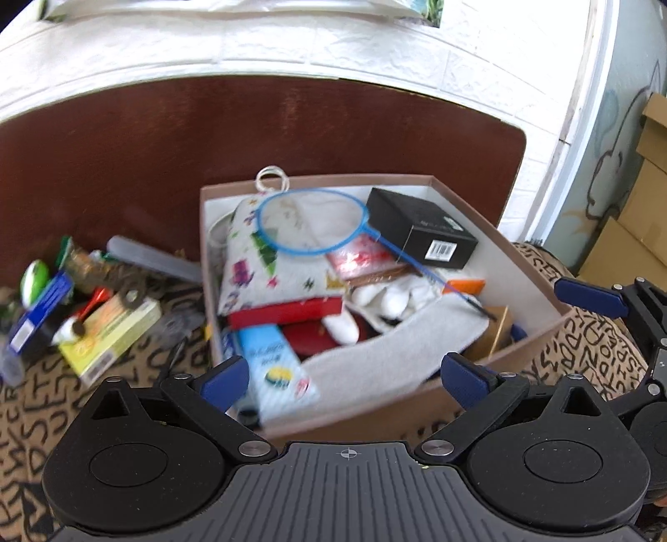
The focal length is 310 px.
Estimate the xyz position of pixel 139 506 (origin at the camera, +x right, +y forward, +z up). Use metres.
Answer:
(-0.039, 0.037, -0.042)

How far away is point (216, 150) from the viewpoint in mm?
283

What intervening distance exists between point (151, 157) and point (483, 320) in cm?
36.6

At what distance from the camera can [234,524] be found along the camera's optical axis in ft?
0.128

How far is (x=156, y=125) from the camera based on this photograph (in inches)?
9.35

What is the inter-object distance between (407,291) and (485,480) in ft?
0.905

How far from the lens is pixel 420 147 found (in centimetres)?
37.5

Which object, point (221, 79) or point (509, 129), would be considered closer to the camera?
point (221, 79)

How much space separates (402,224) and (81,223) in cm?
35.8

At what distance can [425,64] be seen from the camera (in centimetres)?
33.3

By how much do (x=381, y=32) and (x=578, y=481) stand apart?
0.421 meters

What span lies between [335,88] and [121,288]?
0.316 meters

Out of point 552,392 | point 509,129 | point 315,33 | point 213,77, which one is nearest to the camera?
point 552,392

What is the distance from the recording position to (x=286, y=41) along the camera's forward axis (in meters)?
0.257

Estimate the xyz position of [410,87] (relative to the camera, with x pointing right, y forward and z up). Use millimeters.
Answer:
(85, 351, 262)

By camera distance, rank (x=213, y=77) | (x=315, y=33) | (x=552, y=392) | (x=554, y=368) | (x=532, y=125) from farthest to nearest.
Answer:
(x=532, y=125) > (x=554, y=368) > (x=315, y=33) > (x=213, y=77) > (x=552, y=392)

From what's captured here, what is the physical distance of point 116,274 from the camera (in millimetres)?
271

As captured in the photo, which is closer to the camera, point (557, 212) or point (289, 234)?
point (289, 234)

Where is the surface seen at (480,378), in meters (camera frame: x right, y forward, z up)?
(0.046, 0.097, -0.033)

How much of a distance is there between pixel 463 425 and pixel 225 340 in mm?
215

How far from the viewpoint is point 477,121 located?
378mm

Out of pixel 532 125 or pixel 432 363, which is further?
pixel 532 125

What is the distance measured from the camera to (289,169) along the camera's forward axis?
0.330 metres
